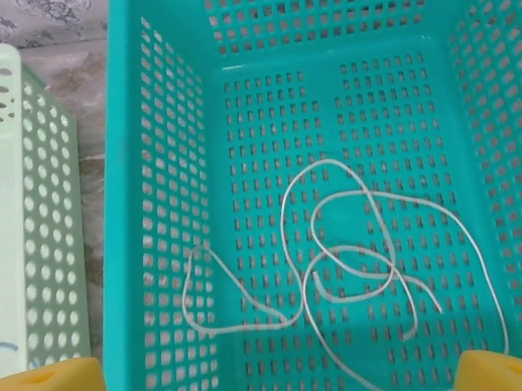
On a centred gripper, which side is a bumper pad against the teal basket located at [449, 90] least needed, left or right?
Answer:
left
Of left or right, which half of the picture lacks the part of the white basket located at [19, 313]?
Answer:
right
